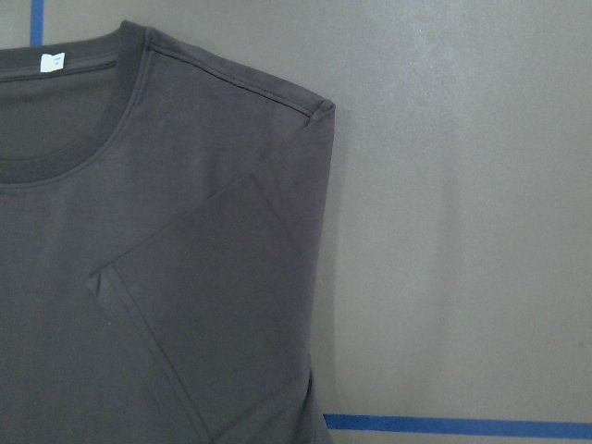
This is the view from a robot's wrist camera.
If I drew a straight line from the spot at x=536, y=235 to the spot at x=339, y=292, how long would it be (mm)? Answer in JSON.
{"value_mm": 129}

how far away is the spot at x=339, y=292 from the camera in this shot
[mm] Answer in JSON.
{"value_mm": 279}

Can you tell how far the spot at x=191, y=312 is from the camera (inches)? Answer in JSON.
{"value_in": 11.2}

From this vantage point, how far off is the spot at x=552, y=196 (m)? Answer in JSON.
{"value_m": 0.267}

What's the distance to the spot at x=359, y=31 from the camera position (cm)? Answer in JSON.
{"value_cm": 28.5}

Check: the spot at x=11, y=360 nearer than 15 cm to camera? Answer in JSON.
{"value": false}

